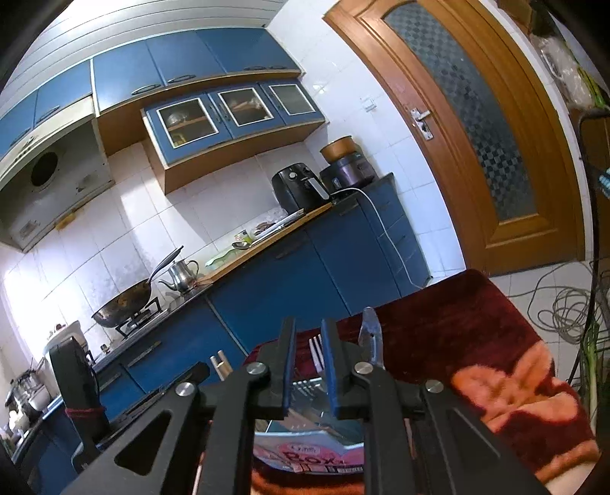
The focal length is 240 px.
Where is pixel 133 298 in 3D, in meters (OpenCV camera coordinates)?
(-0.646, 0.129, 0.695)

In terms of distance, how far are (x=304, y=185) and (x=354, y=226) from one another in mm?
345

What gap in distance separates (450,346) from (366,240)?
91.5 cm

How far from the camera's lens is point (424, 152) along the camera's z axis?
1.040 m

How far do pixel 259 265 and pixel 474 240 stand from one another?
1.148 metres

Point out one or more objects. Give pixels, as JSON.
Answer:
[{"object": "fork", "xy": [317, 356]}]

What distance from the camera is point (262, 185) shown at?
140.9cm

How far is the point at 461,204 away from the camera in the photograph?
1.021 m

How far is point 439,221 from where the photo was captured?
1257 mm

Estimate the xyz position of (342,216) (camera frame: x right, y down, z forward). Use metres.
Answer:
(0.169, -0.225, 1.065)

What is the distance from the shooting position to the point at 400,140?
1.148 meters

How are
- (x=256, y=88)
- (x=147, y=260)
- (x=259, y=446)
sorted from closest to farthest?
1. (x=259, y=446)
2. (x=147, y=260)
3. (x=256, y=88)

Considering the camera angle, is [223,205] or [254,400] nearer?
[254,400]

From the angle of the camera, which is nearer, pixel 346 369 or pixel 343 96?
pixel 346 369

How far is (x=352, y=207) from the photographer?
111.0 cm

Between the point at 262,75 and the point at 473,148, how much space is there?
4.183 ft

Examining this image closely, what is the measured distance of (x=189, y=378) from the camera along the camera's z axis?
8.02 inches

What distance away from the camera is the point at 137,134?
0.915 metres
